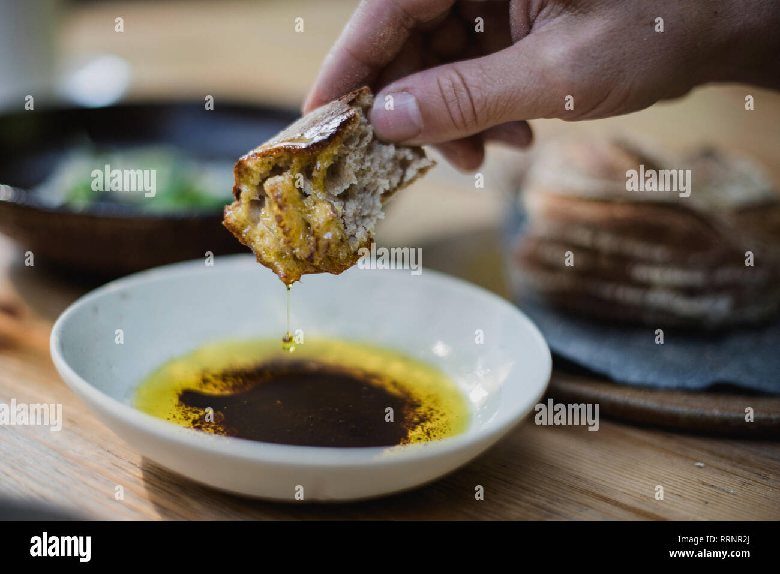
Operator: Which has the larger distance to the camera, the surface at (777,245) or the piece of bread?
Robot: The surface at (777,245)
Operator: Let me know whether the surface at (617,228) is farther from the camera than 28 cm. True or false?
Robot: True
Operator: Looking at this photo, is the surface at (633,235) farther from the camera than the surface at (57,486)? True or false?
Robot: True
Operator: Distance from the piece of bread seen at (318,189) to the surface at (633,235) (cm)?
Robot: 14.5 cm
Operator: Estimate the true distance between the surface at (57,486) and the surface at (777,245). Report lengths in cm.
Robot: 27.3 cm
